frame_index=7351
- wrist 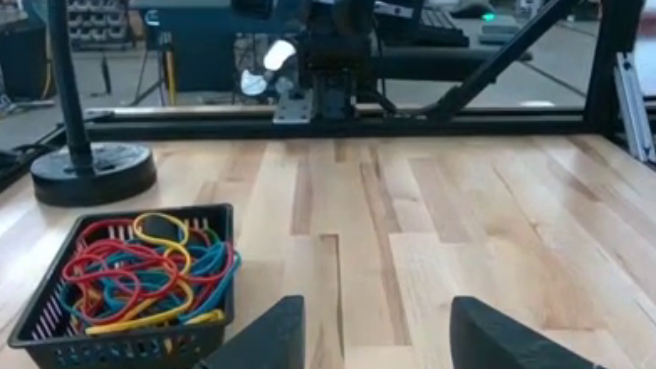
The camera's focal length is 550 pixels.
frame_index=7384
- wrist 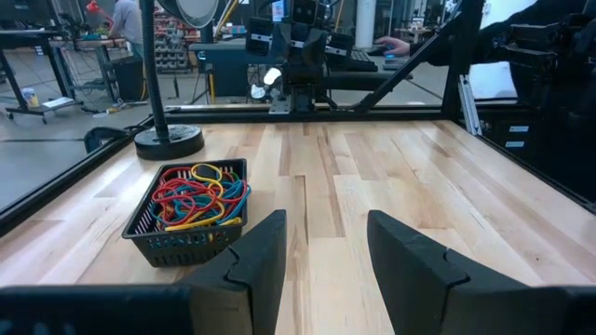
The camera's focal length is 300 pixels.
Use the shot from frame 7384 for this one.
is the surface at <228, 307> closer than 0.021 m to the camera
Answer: nope
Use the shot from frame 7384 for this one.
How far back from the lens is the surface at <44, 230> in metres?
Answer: 0.294
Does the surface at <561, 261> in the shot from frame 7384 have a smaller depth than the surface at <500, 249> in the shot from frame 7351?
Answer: yep
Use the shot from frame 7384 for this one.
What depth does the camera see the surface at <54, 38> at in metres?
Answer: 2.845
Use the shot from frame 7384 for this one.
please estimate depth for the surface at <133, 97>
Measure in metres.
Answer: 3.017
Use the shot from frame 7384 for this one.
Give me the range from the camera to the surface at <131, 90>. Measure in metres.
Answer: 2.991
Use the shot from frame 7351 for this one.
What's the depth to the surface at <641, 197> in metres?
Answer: 0.413
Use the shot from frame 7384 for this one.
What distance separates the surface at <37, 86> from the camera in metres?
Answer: 3.050
